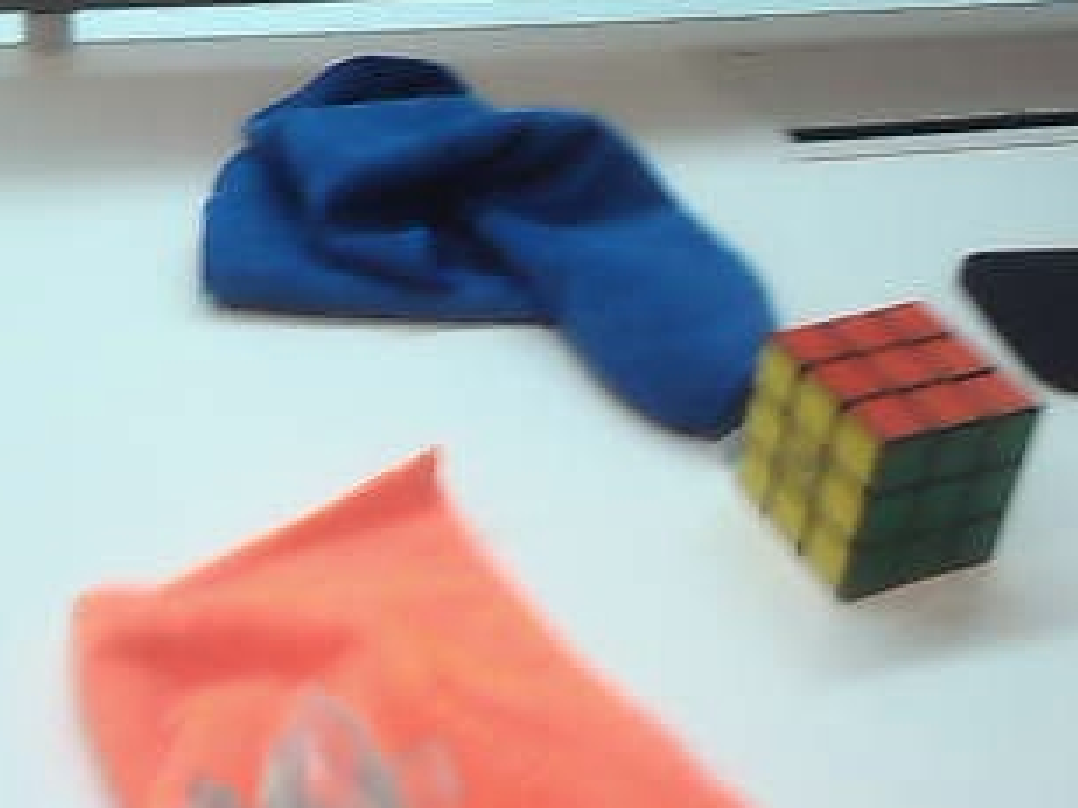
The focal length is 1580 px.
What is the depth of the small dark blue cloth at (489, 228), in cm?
60.5
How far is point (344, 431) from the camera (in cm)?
51.2
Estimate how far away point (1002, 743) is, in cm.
42.0
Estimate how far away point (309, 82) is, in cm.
66.3
